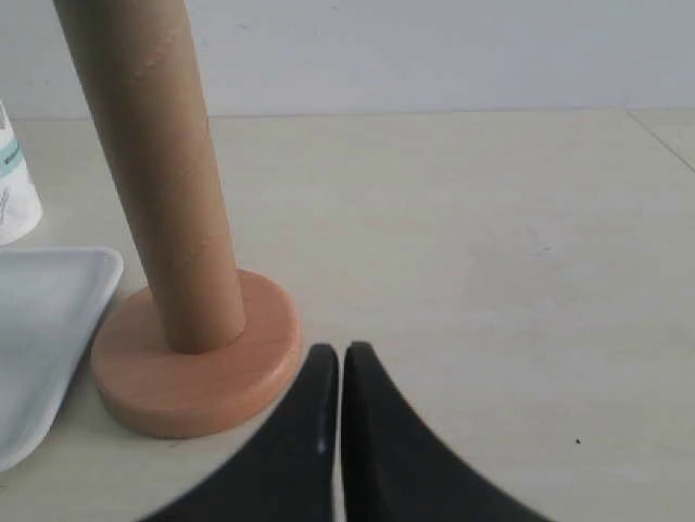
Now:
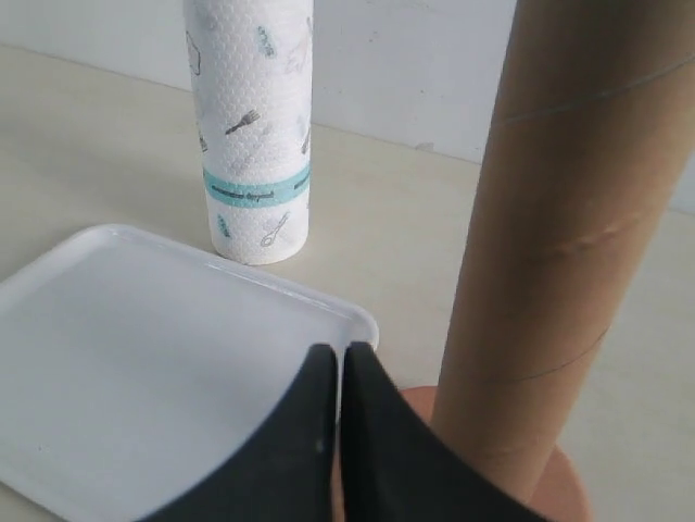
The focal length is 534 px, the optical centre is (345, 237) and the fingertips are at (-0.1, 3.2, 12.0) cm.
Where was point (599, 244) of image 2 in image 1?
[148, 74]
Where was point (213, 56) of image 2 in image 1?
out of view
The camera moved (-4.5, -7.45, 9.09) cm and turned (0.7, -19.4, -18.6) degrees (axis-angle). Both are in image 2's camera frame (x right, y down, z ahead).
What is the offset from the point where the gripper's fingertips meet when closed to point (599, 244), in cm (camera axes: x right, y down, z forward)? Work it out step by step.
In image 1: (148, 74)
Lens distortion: small
Without the rotation = (148, 74) rotated by (-0.7, 19.4, 18.6) degrees = (391, 65)
Parallax in x = 391 - 599 = -208 px
Pixels from centre = 391 - 345 = 46 px
Depth = (focal length × move right - pixels from centre × move ahead) / parallax = (534 × (-4.5) - 46 × 9.09) / (-208) = (-2403 - 418.14) / (-208) = -2821.14 / (-208) = 13.6 cm
Right of the camera = (x - centre x) × depth / focal length = (599 - 345) × 13.6 / 534 = 6.5 cm
Down from the camera = (y - centre y) × depth / focal length = (244 - 237) × 13.6 / 534 = 0.2 cm
From the fingertips = (right, down, depth) - fingertips = (6.5, 0.2, 13.6) - (-0.1, 3.2, 12.0) = (6.6, -3.0, 1.6) cm
Would the fingertips close on that exact spot? no
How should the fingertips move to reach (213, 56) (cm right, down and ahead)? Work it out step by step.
In image 1: out of view, so can't triangulate
Depth by eye ≈ 32.1 cm
Right of the camera = (x - centre x) × depth / focal length = (213 - 345) × 32.1 / 534 = -7.9 cm
Down from the camera = (y - centre y) × depth / focal length = (56 - 237) × 32.1 / 534 = -10.9 cm
From the fingertips = (right, down, depth) - fingertips = (-7.9, -10.9, 32.1) - (-0.1, 3.2, 12.0) = (-7.8, -14.1, 20.1) cm
Would the fingertips close on that exact spot? no
